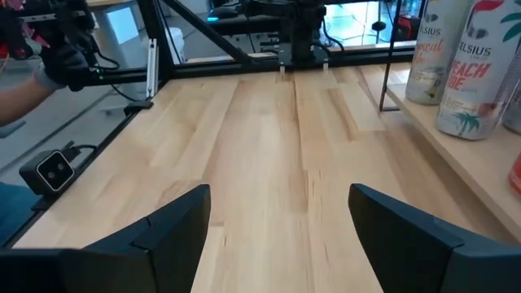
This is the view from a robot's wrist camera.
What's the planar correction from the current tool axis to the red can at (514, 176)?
21.3 centimetres to the right; 4.8 centimetres down
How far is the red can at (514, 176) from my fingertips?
24.5 centimetres
